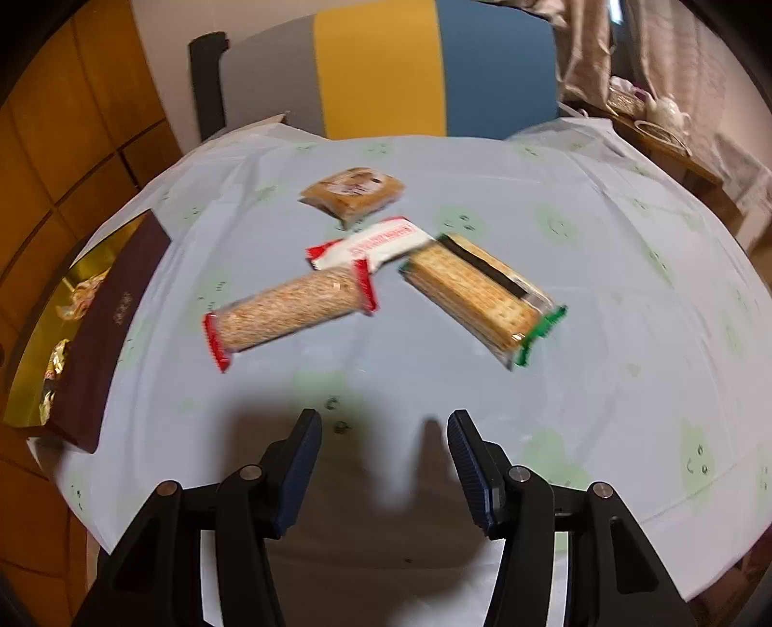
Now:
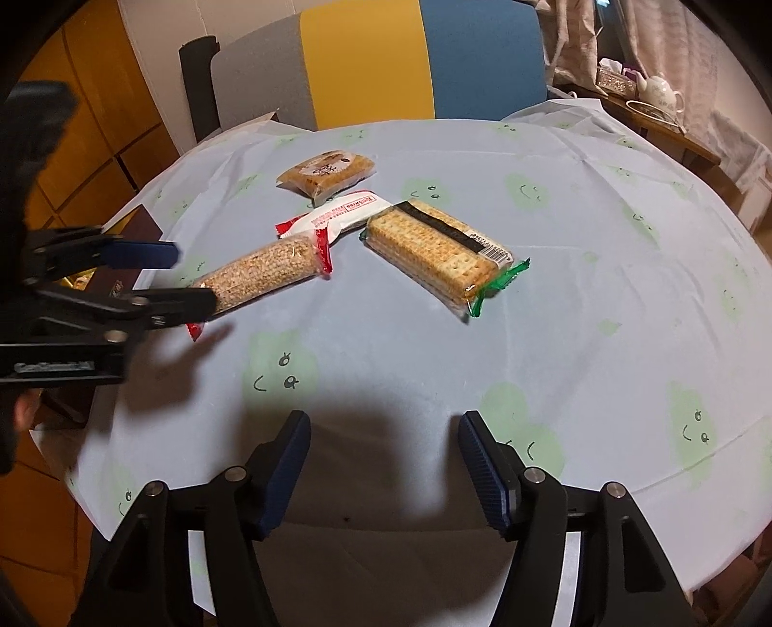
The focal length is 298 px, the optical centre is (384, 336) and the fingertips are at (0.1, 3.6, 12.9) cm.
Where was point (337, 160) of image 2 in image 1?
[367, 180]
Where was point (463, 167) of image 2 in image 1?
[493, 195]
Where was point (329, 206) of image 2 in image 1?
[365, 234]
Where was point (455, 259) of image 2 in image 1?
[502, 306]
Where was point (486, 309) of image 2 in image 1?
[531, 358]
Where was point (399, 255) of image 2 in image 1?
[444, 295]
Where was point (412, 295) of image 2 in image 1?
[458, 338]
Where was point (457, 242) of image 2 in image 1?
[501, 286]
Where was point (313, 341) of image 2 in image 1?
[361, 384]
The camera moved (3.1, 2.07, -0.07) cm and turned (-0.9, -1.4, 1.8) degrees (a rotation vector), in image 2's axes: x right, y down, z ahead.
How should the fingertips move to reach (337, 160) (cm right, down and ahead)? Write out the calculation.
Same point in image 1: (367, 180)
Lens distortion: too large to triangulate
Depth ≈ 24.4 cm
Right of the camera ≈ -4.5 cm
Down from the camera ≈ -16.6 cm
From the fingertips = (right, down, depth) − fingertips = (-4.5, -16.6, 24.4) − (0.1, 3.6, 12.9) = (-4.6, -20.2, 11.5) cm
Would the fingertips close on that exact spot? no
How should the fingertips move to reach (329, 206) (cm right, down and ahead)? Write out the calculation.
Same point in image 1: (365, 234)
Lens distortion: too large to triangulate
Depth ≈ 20.6 cm
Right of the camera ≈ -4.1 cm
Down from the camera ≈ -9.8 cm
From the fingertips = (right, down, depth) − fingertips = (-4.1, -9.8, 20.6) − (0.1, 3.6, 12.9) = (-4.2, -13.4, 7.7) cm
Would the fingertips close on that exact spot? no
